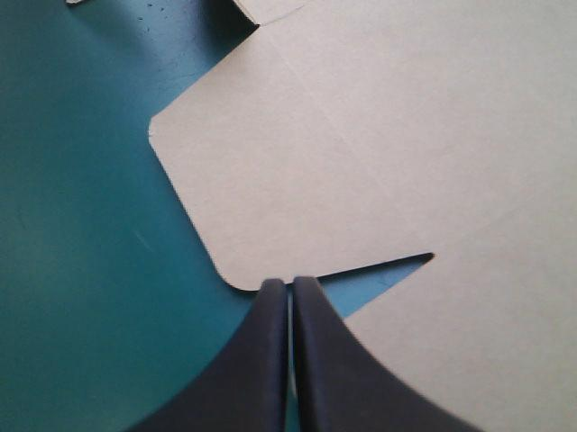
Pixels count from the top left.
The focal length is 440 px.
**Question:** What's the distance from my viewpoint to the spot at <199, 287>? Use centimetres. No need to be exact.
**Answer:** 23

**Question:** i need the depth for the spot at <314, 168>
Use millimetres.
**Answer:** 256

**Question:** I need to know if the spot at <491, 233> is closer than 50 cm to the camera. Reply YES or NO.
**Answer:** YES.

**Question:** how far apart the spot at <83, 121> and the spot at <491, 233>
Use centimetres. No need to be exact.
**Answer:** 24

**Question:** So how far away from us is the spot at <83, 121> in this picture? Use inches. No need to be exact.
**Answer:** 11

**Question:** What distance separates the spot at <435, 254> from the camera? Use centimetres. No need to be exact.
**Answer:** 23

